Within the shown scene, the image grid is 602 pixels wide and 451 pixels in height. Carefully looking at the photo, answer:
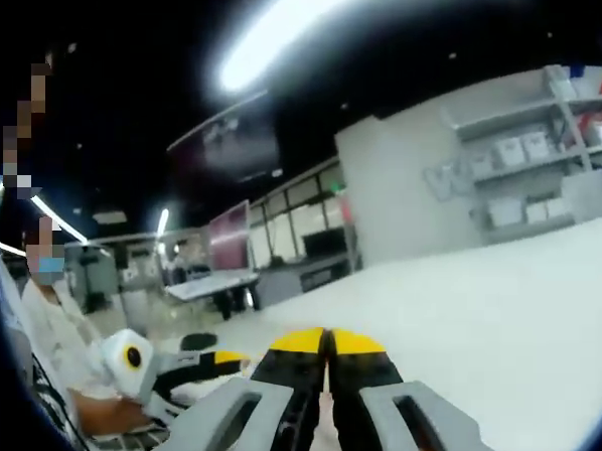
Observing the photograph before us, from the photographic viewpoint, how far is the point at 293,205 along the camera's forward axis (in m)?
4.71

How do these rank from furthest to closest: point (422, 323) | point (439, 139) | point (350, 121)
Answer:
point (350, 121) > point (439, 139) > point (422, 323)

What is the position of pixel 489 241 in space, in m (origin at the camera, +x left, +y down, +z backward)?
(-2.165, 0.168, -1.749)

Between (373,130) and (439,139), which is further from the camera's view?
(373,130)

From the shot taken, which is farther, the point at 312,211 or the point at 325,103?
the point at 312,211

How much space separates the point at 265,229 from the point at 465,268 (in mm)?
5049

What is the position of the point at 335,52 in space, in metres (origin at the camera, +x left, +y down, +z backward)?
(-0.315, -1.864, -1.719)

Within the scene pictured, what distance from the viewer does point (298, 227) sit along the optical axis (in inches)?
182.34

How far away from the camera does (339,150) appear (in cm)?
309.8

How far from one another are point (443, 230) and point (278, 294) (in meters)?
2.23

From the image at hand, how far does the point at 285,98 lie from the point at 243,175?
2261 millimetres

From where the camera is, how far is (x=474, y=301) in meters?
0.32

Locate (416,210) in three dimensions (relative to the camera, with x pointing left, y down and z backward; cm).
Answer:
(-149.5, -19.9, -249.7)

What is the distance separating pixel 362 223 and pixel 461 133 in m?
1.81

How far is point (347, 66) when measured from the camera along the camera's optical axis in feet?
6.29

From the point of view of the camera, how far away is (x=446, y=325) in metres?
0.29

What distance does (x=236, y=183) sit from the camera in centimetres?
71.0

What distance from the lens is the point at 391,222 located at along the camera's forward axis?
106.15 inches

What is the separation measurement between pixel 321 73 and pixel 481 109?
6.982ft

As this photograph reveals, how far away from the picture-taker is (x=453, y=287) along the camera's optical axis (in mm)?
461

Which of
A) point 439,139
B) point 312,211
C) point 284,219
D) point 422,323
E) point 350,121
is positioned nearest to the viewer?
point 422,323

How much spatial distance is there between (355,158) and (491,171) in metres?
1.92
